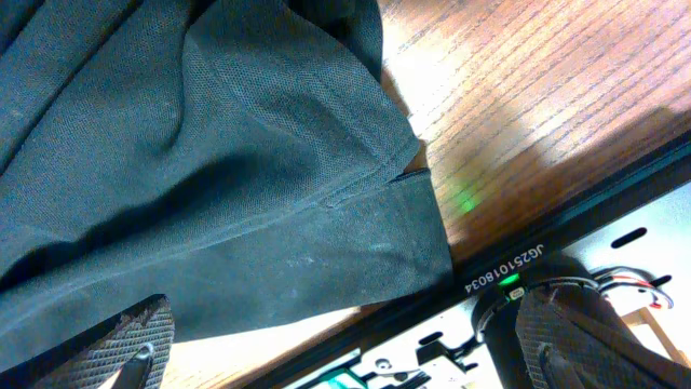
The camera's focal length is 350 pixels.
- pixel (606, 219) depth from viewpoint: 16.1 centimeters.
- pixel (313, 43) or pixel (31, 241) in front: Pixel (313, 43).
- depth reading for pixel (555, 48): 14.7 centimeters.
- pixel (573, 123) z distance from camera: 16.4 centimeters.
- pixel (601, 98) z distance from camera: 15.8 centimeters.
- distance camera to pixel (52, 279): 17.8 centimeters.
